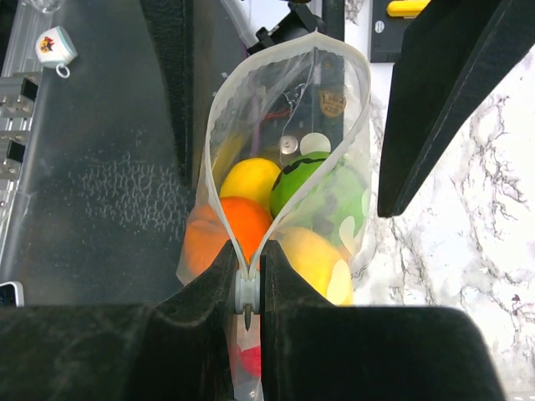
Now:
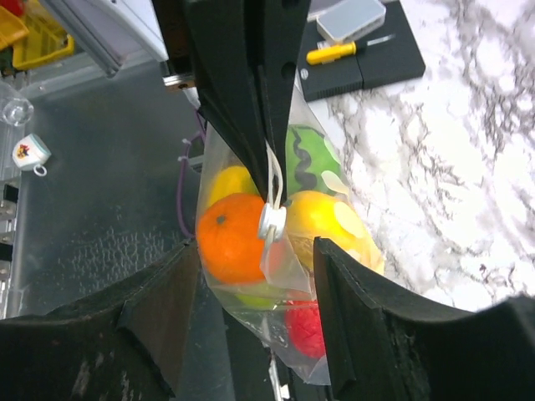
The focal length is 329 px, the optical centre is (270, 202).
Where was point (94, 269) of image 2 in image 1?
[104, 192]
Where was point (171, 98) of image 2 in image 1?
[219, 21]
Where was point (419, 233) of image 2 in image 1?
[457, 243]
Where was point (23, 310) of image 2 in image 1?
[28, 216]
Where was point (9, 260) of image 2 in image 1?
[20, 161]
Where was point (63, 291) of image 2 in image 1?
[70, 207]
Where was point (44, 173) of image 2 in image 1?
[67, 75]
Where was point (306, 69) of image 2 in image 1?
[382, 22]
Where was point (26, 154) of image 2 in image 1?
[50, 49]
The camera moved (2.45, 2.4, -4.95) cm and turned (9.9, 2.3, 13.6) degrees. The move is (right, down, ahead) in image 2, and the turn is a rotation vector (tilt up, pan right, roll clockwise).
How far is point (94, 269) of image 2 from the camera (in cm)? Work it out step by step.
Same point in image 1: (104, 192)
Lens distortion: small
With the camera's turn undone = (104, 192) rotated by (-9.9, -2.3, -13.6) degrees = (93, 292)
Shift in y = 292 - 269 = 23 px
Pixels from centre = 292 - 202 = 90 px
Depth = (focal length × move down - pixels from centre × move ahead) / shift = (329 × 2.4 - 90 × (-4.95)) / 23 = (789.6 - (-445.5)) / 23 = 1235.1 / 23 = 53.7 cm
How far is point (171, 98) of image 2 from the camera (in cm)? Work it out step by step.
Same point in image 1: (219, 21)
Lens distortion: small
With the camera's turn undone = (219, 21) rotated by (-9.9, -2.3, -13.6) degrees = (177, 105)
Shift in y = 105 - 98 = 7 px, too small to triangulate
Depth ≈ 63.2 cm
